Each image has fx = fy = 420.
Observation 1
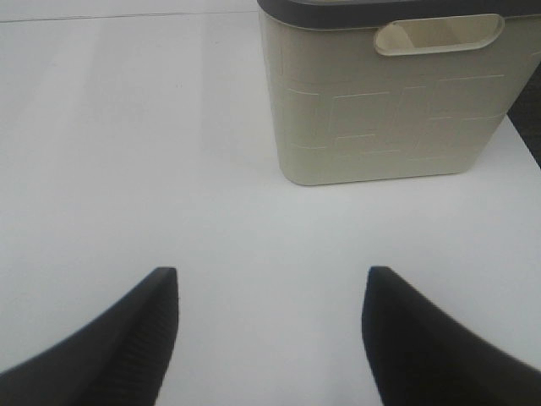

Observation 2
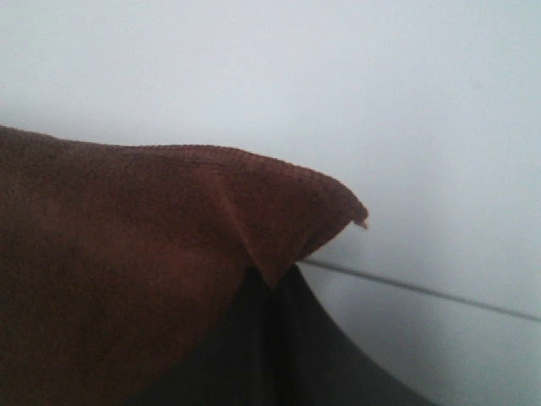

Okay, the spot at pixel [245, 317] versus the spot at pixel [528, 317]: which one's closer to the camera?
The spot at pixel [245, 317].

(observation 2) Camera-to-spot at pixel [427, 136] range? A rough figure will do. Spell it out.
Twenty-three centimetres.

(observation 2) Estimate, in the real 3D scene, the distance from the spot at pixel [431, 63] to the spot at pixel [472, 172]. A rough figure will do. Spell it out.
Seven centimetres.

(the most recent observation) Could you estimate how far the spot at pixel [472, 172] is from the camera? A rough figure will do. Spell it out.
Twenty-two centimetres.

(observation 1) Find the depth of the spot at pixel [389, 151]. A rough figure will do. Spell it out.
Forty-three centimetres.

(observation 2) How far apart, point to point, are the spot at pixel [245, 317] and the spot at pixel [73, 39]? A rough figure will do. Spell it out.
Nineteen centimetres.

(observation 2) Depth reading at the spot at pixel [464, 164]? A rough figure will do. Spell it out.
Twenty-two centimetres.

